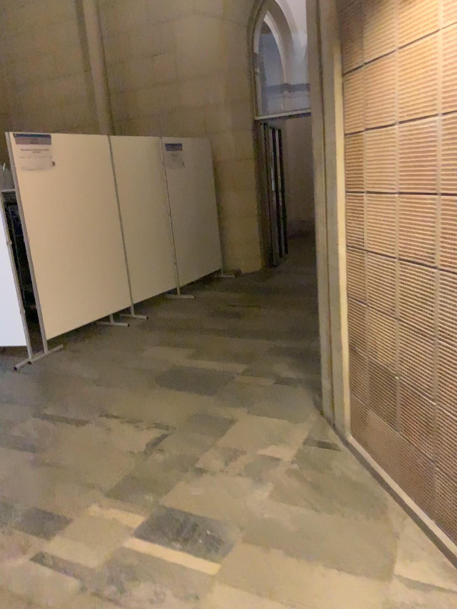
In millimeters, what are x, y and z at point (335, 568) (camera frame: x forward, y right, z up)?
(1877, 401, -1004)

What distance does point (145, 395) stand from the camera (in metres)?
3.55

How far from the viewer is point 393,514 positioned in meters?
2.13

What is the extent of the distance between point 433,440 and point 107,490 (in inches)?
60.6

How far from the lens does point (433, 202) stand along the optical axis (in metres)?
1.71

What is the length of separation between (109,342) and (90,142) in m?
1.97

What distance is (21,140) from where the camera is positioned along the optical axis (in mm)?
4188

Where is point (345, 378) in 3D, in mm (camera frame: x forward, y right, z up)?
(2639, 613, -419)

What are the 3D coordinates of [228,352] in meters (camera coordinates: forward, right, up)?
(4.25, 0.01, -0.46)

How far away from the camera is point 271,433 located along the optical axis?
2895 millimetres

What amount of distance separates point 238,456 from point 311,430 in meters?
0.47

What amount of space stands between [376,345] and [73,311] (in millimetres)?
3321

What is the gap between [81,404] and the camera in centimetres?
349

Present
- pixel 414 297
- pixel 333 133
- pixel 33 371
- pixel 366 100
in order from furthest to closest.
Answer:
1. pixel 33 371
2. pixel 333 133
3. pixel 366 100
4. pixel 414 297

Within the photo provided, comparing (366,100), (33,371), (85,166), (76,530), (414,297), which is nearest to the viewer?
(414,297)

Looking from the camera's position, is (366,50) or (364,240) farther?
(364,240)

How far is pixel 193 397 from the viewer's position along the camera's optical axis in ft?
11.3

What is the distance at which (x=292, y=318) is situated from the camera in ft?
16.3

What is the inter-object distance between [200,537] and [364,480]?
0.81m

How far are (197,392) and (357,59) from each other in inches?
90.4

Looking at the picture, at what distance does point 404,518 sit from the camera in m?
2.09

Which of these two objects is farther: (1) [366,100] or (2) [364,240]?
(2) [364,240]

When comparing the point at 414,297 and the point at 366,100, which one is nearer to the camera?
the point at 414,297
